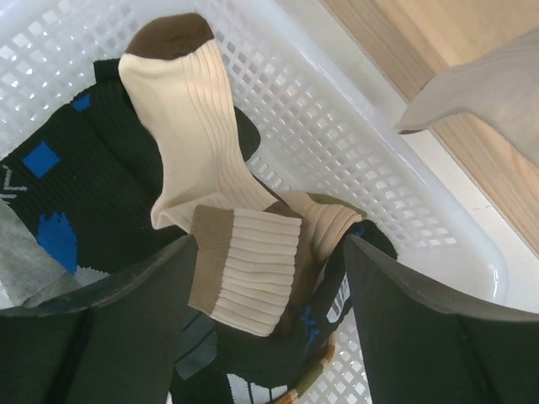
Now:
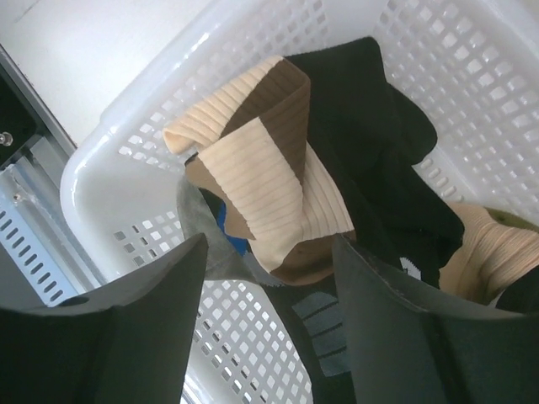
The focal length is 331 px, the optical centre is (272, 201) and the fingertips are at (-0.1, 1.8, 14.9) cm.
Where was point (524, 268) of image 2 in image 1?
[337, 236]
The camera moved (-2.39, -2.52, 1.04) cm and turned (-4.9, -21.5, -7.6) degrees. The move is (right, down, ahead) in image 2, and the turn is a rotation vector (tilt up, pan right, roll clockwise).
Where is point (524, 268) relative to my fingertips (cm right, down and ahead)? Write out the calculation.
Same point in image 1: (337, 236)
Lens distortion: small
Corrected for the turn = (337, 236) rotated by (4.9, 21.5, 7.6) degrees = (478, 229)
Disparity in x = 478 − 524 = -46 px
Pixels from centre = 478 − 272 = 206 px
Depth = (focal length × move right − pixels from centre × move ahead) ÷ disparity = (331 × (-2.39) − 206 × 1.04) ÷ (-46) = (-791.09 − 214.24) ÷ (-46) = -1005.33 ÷ (-46) = 21.9 cm
Right of the camera ≈ 16.9 cm
Down from the camera ≈ 4.6 cm
From the fingertips = (right, down, depth) − fingertips = (16.9, 4.6, 21.9) − (-0.1, 1.8, 14.9) = (17.0, 2.8, 7.0) cm
Would closing now pinch that exact spot? no
